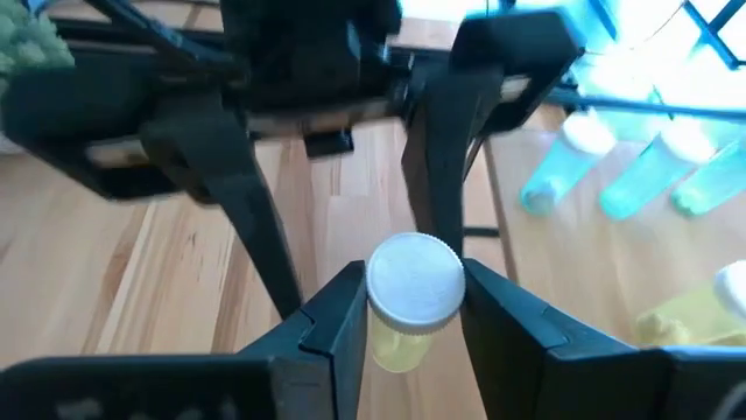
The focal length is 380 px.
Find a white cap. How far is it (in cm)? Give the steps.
Position in the image: (415, 284)
Edges: (415, 232), (415, 334)
Span in pixels = 334 - 232 = 102 px
True span ~ 2.7 cm
Distance from the camera = focal length * true span / span in pixels = 380 * 2.7 / 102 = 10.1 cm
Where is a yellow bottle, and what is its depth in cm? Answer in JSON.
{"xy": [701, 319], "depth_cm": 17.0}
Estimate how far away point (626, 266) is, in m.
0.226
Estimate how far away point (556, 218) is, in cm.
23.8
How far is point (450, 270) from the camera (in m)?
0.099
